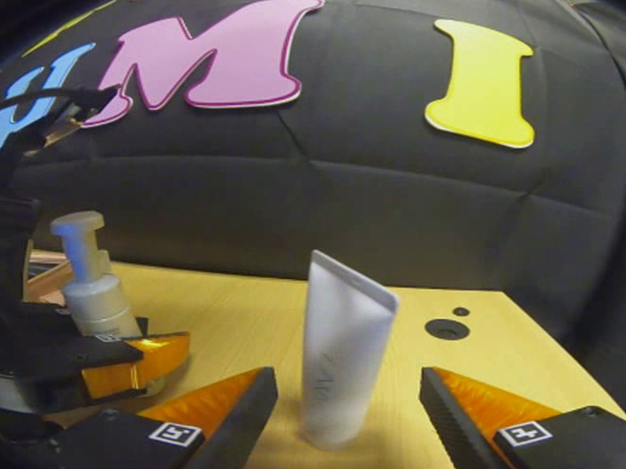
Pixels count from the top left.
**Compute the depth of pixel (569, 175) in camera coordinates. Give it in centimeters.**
33.8 cm.

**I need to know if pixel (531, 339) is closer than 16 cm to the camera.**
No.

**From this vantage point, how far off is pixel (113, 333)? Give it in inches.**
6.3 in.

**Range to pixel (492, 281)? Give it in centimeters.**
44.4 cm.

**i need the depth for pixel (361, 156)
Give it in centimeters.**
37.4 cm.

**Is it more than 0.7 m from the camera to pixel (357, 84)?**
No.

